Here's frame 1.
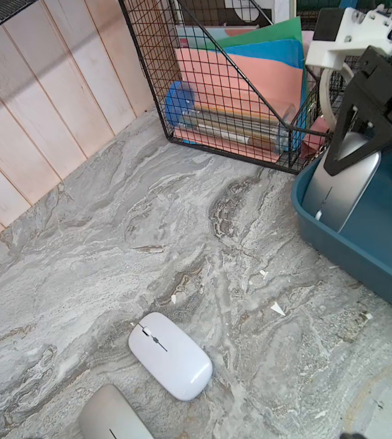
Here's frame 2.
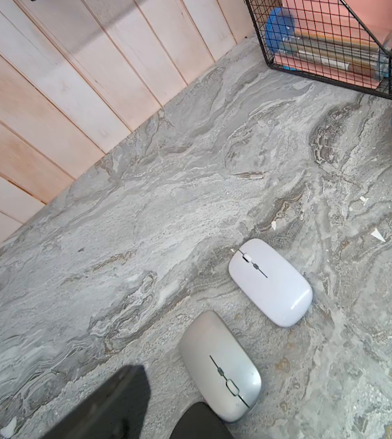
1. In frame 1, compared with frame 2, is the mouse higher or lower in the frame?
lower
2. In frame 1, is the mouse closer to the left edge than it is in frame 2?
yes
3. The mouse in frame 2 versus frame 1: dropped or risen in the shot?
risen
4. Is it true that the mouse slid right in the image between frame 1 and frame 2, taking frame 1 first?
yes
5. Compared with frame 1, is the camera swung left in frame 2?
yes
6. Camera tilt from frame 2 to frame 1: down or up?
up
